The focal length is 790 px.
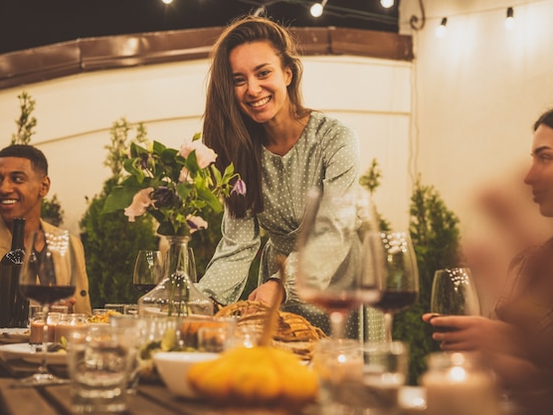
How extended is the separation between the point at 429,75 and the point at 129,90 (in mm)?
2171

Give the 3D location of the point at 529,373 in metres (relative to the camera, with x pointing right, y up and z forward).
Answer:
(0.25, -0.16, 0.78)

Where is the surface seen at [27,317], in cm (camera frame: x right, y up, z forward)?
(-88, -39, 275)

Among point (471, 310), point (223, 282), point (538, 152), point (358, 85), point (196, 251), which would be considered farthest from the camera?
point (358, 85)

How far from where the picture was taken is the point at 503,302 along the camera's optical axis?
895 millimetres

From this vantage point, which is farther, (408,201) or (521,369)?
(408,201)

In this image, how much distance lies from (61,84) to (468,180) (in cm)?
282

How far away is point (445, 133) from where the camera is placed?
5.63 metres

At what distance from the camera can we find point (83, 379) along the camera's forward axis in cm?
111

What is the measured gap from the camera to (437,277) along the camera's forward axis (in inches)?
60.6

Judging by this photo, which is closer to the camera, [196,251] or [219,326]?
[219,326]

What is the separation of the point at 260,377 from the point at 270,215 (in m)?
1.85

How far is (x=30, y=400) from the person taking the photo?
1.20 m

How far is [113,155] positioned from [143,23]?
5.44ft

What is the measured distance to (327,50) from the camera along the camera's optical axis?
18.5 feet

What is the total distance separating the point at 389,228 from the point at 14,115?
2.59 metres

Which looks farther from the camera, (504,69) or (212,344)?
(504,69)

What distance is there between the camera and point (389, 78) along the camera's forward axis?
5.80 metres

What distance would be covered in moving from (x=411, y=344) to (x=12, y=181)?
8.17 ft

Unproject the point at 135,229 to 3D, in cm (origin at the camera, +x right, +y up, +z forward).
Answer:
(-84, -13, 467)

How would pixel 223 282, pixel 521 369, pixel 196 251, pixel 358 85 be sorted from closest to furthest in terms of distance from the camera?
pixel 521 369 → pixel 223 282 → pixel 196 251 → pixel 358 85

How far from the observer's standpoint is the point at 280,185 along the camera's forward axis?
9.06ft

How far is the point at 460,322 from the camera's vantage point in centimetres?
143
